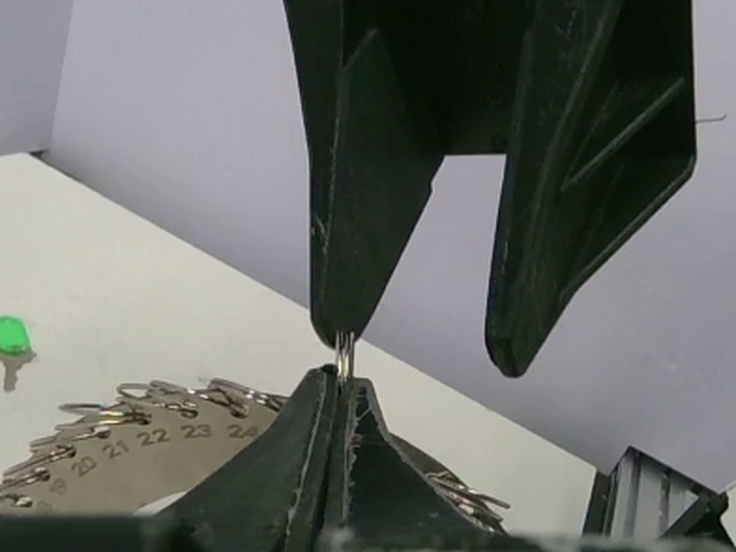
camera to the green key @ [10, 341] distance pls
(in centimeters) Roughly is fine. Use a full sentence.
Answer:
From the viewpoint of this photo, the green key @ [10, 341] is 54 centimeters away.
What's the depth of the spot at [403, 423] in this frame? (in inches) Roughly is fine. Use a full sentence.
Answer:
In this image, the depth of the spot at [403, 423] is roughly 25 inches.
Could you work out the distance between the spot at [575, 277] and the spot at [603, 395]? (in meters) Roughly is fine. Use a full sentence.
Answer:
The estimated distance from the spot at [603, 395] to the spot at [575, 277] is 0.59 meters.
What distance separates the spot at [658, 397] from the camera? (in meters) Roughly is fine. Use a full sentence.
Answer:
The spot at [658, 397] has a depth from the camera of 0.69 meters.
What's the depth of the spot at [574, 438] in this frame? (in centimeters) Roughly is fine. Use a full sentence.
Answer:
In camera coordinates, the spot at [574, 438] has a depth of 73 centimeters.
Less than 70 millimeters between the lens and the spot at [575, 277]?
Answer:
no
